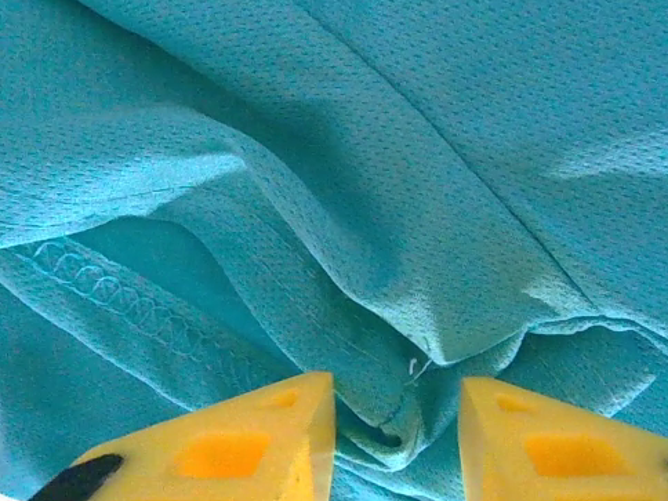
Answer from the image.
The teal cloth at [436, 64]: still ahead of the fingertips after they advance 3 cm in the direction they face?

No.

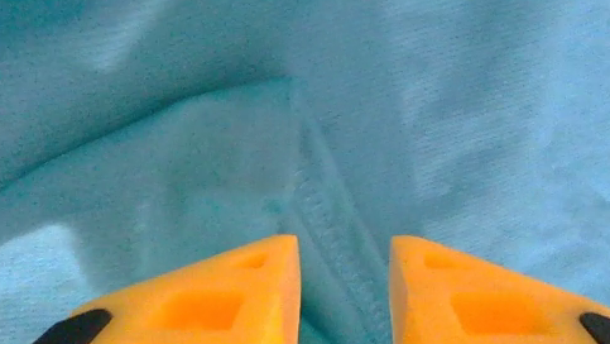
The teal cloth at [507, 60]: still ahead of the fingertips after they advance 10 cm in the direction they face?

No.

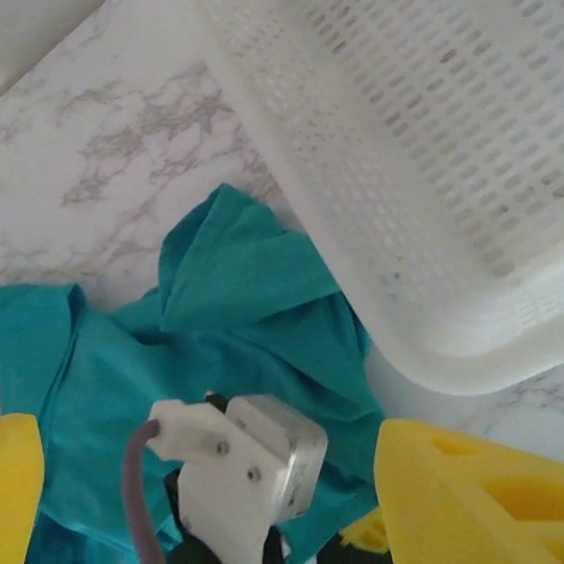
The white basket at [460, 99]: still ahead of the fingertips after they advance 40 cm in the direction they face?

No.

